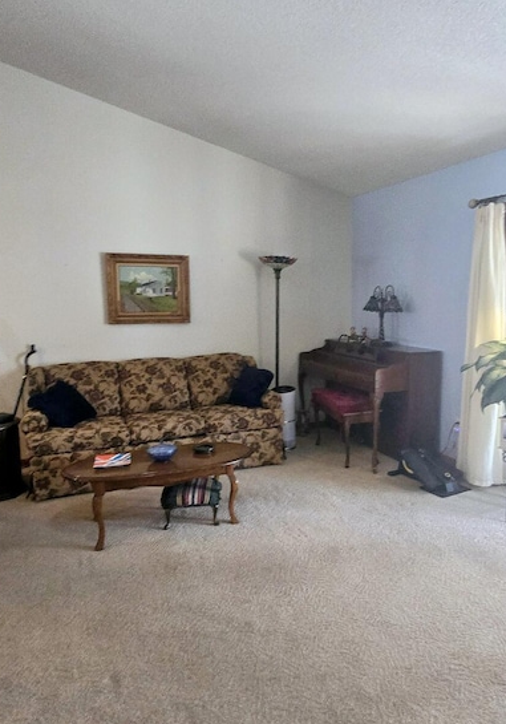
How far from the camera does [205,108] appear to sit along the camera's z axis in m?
4.28

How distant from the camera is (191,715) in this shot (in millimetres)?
1836

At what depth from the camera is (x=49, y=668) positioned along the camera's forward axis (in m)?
2.15

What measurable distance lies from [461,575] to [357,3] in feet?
9.20

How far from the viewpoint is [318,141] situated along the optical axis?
437 cm

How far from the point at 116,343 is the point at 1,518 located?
1814 millimetres

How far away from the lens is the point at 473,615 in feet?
7.29

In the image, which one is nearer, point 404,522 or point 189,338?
point 404,522

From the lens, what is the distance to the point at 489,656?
6.43ft

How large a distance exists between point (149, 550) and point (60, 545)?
1.76 ft

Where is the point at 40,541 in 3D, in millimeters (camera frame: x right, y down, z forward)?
(-1219, 1055, 3293)

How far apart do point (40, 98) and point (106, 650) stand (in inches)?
165

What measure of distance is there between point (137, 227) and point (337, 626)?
12.6ft

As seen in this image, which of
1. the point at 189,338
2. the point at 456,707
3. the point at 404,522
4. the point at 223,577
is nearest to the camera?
the point at 456,707

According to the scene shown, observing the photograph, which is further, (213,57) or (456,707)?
(213,57)

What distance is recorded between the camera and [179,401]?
4837 millimetres

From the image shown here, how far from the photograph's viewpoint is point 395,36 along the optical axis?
104 inches

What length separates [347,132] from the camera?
13.2 ft

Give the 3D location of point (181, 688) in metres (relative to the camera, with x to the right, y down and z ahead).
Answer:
(-0.25, 1.19, 1.97)

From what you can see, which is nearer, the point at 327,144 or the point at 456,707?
the point at 456,707

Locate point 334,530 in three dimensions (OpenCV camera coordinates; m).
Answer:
(0.50, 1.03, 3.18)

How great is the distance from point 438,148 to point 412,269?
1.13 m

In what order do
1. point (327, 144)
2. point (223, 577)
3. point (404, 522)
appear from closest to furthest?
1. point (223, 577)
2. point (404, 522)
3. point (327, 144)
